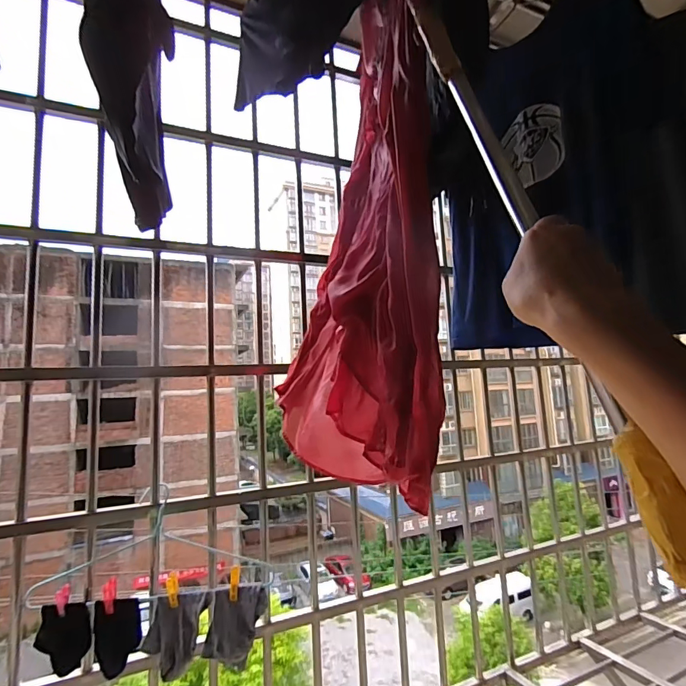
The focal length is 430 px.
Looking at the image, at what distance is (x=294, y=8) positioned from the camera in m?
0.71

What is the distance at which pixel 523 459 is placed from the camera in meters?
1.23

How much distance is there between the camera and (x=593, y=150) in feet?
2.68

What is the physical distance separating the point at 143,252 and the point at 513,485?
113.8 centimetres

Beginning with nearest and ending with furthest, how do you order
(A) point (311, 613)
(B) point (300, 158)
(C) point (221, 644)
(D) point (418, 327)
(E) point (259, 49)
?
(D) point (418, 327), (C) point (221, 644), (E) point (259, 49), (A) point (311, 613), (B) point (300, 158)

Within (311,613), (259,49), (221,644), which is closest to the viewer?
(221,644)

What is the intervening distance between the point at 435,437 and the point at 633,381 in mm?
370

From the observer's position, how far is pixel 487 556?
44.73 inches

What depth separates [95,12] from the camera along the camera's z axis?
398mm

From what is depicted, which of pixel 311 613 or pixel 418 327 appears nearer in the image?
pixel 418 327

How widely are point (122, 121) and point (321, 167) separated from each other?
0.68m

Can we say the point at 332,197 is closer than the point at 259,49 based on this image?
No

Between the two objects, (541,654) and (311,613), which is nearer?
(311,613)

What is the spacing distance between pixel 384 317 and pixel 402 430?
158mm

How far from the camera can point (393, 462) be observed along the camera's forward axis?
1.827 ft

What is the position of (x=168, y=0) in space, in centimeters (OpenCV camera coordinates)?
(-42.0, -82.4, 101.4)

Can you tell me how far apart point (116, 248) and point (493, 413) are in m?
1.11

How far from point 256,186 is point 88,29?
0.62 m

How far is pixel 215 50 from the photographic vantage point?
1.01 m

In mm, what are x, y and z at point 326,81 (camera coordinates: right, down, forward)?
(-43, -677, 1095)

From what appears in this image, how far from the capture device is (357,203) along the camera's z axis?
2.738 ft

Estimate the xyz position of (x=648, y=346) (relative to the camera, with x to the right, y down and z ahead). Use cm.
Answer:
(15.5, 0.2, 21.7)

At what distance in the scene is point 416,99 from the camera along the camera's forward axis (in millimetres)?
624
